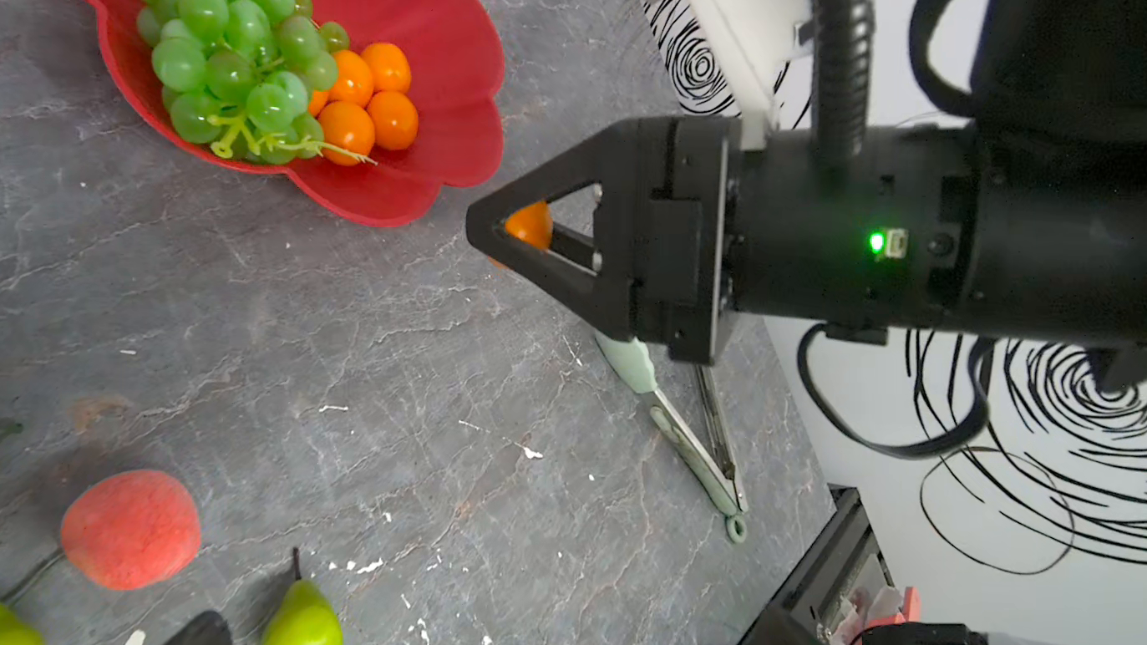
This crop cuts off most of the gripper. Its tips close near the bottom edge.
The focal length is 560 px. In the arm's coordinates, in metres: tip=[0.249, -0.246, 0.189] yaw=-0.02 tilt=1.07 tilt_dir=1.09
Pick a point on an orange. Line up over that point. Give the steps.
Orange: pixel (393, 110)
Going straight down, the gripper lands at: (198, 616)
Error right in the picture ≈ 0.047 m
Error up in the picture ≈ 0.249 m
Picture right, in the arm's axes = (cos(yaw), sin(yaw)) = (cos(-0.02), sin(-0.02)) = (1.000, -0.020)
Picture up, in the arm's axes = (-sin(yaw), cos(yaw)) = (0.020, 1.000)
Move = error right × picture right + error up × picture up = 0.047 × (1.000, -0.020) + 0.249 × (0.020, 1.000) = (0.052, 0.248) m
Target = tip + move = (0.249, -0.246) + (0.052, 0.248) = (0.301, 0.002) m
Distance to move = √(0.052² + 0.248²) = 0.253 m
Lined up before moving (within 0.02 m)? 0.253 ≥ 0.02, so no
